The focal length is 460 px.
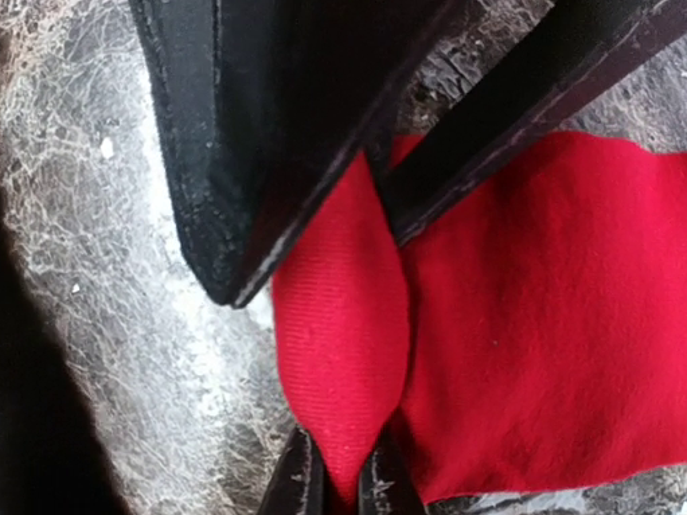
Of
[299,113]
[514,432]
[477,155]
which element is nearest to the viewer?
[299,113]

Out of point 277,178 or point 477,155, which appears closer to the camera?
point 277,178

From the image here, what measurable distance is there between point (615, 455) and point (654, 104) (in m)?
0.090

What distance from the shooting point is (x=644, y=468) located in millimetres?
92

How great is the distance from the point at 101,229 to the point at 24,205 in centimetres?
2.5

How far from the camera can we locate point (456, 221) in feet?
0.299

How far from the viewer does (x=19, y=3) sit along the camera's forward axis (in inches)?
3.95

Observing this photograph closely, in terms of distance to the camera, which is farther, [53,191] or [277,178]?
[53,191]

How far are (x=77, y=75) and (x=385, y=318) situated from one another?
0.097 meters

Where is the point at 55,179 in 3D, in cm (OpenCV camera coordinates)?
(-7.1, -2.0, 9.8)

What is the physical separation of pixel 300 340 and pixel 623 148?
0.085 m

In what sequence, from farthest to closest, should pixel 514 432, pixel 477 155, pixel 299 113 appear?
pixel 514 432
pixel 477 155
pixel 299 113

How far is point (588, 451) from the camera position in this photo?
89 millimetres

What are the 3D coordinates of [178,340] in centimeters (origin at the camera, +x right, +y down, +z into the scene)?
(-3.6, 1.8, 9.6)

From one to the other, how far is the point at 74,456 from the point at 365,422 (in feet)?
0.256

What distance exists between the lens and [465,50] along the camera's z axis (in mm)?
100

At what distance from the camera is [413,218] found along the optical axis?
0.079m

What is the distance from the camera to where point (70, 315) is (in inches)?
3.78

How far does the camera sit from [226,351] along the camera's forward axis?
9.6 cm

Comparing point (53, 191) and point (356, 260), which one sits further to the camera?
point (53, 191)

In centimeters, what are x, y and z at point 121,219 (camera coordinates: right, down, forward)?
(-5.1, -0.9, 9.7)

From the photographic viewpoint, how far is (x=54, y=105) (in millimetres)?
99

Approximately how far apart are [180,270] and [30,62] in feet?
0.251
